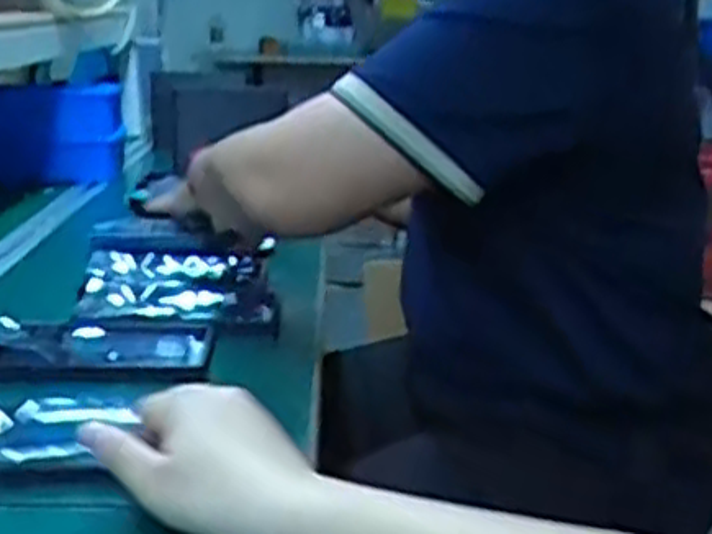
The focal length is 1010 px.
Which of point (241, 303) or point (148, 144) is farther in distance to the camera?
point (148, 144)

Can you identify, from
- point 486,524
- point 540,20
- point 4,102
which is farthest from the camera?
point 4,102

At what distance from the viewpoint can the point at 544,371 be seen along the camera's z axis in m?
0.856

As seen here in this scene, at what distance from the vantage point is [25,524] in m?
0.517

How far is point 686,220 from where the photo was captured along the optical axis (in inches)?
31.09

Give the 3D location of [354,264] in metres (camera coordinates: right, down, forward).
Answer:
(-0.003, -0.004, 1.796)

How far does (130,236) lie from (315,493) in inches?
23.68

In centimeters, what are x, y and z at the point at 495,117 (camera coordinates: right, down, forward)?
(12.1, -13.1, 87.8)

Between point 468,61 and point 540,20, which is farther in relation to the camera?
point 468,61

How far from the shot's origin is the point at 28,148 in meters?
1.390

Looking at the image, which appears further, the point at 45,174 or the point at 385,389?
the point at 45,174

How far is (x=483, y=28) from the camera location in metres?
0.844

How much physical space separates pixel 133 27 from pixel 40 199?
0.519 metres

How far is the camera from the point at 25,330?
755 millimetres

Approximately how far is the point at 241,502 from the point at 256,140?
1.064 feet

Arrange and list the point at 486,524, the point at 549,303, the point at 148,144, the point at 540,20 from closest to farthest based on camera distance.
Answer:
the point at 486,524 < the point at 540,20 < the point at 549,303 < the point at 148,144

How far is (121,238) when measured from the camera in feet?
3.304

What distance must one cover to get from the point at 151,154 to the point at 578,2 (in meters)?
1.213

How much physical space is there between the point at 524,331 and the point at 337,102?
25.1cm

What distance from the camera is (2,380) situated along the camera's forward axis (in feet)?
2.252

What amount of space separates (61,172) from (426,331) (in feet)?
2.381

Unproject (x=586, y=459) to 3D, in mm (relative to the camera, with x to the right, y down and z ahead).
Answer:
(180, 150, 784)

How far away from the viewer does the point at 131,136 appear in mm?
1805
